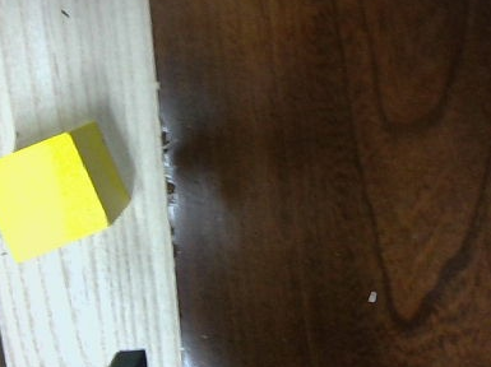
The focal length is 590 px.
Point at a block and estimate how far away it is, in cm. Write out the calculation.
Position in the image: (55, 191)
Opposite edges: (34, 145), (74, 240)
Size in pixels = sqrt((74 - 34)^2 + (240 - 145)^2) = 103 px
True size: about 4.9 cm
Depth = focal length * true size / size in pixels = 590 * 4.9 / 103 = 28.1 cm
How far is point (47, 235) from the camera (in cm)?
28.2
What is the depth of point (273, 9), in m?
0.24
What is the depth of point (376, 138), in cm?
24.9
